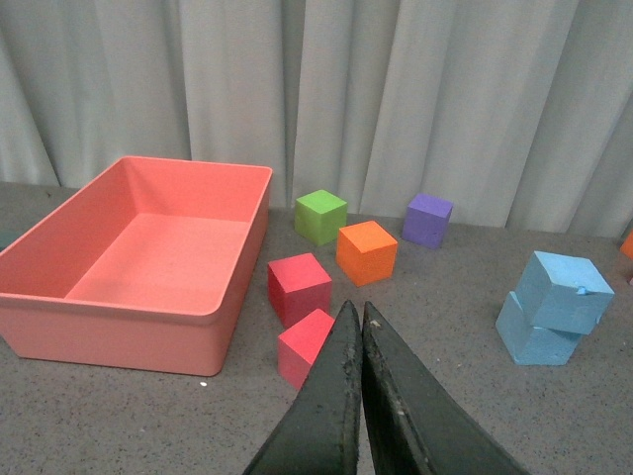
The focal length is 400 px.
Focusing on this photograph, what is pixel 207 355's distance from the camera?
1.260 feet

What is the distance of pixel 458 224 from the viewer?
719 millimetres

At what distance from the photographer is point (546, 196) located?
68.1cm

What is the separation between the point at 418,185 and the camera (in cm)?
68.2

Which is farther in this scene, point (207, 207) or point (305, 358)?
point (207, 207)

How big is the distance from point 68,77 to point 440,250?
68.0 centimetres

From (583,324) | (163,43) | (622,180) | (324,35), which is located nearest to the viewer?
(583,324)

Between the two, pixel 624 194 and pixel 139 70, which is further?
pixel 624 194

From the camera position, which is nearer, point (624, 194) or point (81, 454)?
point (81, 454)

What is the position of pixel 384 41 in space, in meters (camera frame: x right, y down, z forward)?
(0.100, -0.298, 0.578)

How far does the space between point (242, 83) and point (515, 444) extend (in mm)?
587

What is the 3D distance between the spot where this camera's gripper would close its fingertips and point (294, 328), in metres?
0.305

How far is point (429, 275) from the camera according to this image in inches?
22.91

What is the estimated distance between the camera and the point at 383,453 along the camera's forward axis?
0.076m

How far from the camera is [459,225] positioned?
0.716m

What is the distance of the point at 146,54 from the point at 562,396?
2.358 ft

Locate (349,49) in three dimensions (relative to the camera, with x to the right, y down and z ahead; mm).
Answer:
(50, -286, 582)

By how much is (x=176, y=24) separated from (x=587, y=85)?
62.4 centimetres

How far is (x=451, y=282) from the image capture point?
0.571 meters

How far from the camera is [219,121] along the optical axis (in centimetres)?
65.7

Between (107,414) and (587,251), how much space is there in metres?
0.737

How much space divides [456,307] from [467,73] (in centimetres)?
34.3

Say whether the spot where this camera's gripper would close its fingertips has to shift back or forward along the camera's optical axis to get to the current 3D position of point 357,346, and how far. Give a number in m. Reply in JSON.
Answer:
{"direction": "back", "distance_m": 0.021}

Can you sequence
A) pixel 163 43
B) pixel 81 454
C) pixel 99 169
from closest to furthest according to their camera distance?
1. pixel 81 454
2. pixel 163 43
3. pixel 99 169

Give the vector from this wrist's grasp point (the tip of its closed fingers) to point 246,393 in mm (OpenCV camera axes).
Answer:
(-80, 133, 296)

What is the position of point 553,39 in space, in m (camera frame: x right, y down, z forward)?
(0.328, -0.282, 0.540)

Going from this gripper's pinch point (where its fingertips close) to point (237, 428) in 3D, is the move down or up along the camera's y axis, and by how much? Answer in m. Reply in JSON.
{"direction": "down", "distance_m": 0.154}
